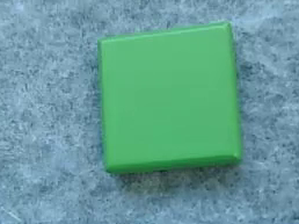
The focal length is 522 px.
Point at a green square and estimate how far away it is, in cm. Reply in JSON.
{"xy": [168, 96], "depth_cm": 12.9}
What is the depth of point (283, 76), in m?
0.135
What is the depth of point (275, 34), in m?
0.136
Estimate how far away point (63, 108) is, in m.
0.142
